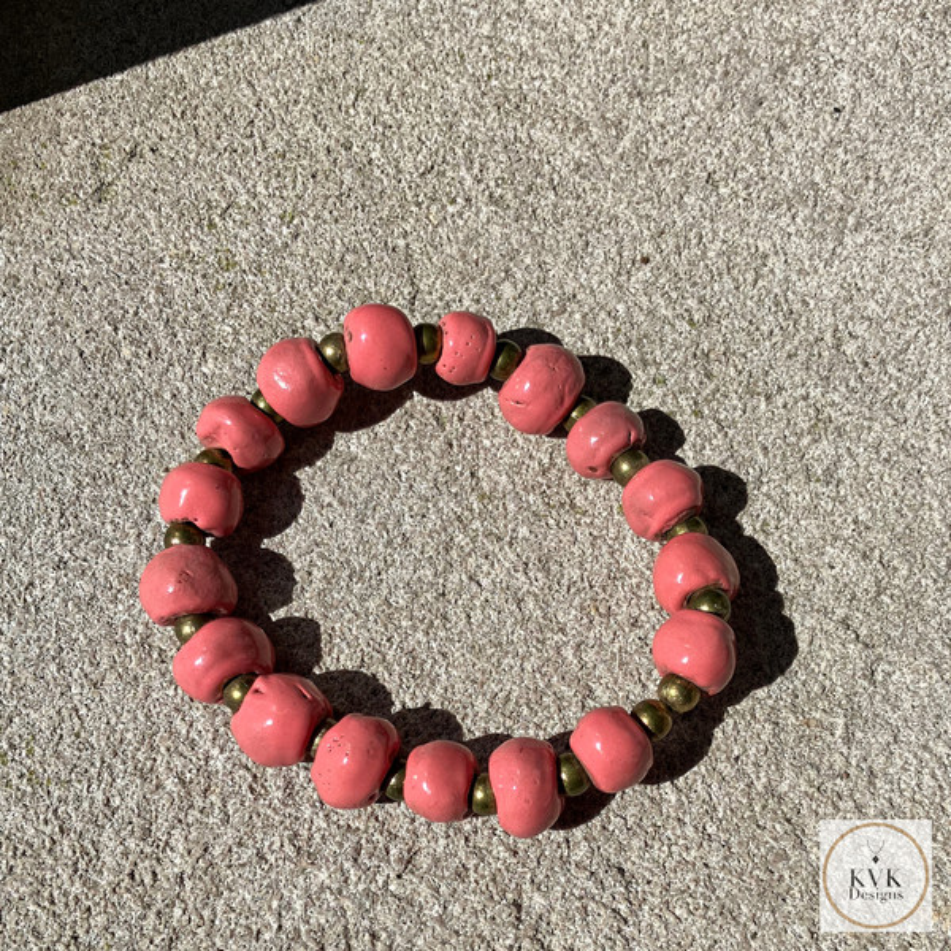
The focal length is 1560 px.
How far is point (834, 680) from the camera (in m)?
0.218
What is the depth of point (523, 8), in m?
0.244
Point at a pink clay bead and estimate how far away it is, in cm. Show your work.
Pixel: (221, 656)
Opposite edges: (175, 679), (267, 636)
Apparent span = √((267 - 175)² + (679 - 636)²) = 102 px
Actual span ≈ 1.3 cm
Depth = focal length · actual span / apparent span = 1560 · 1.3 / 102 = 19.9 cm
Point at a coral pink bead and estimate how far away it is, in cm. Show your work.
Pixel: (279, 718)
Opposite edges: (248, 755), (311, 683)
Apparent span = √((311 - 248)² + (755 - 683)²) = 96 px
Actual span ≈ 1.3 cm
Depth = focal length · actual span / apparent span = 1560 · 1.3 / 96 = 21.1 cm
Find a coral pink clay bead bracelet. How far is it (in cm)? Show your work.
Pixel: (373, 742)
Opposite edges: (159, 500), (734, 661)
Apparent span = √((734 - 159)² + (661 - 500)²) = 597 px
Actual span ≈ 8.1 cm
Depth = focal length · actual span / apparent span = 1560 · 8.1 / 597 = 21.2 cm
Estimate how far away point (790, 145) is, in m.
0.239
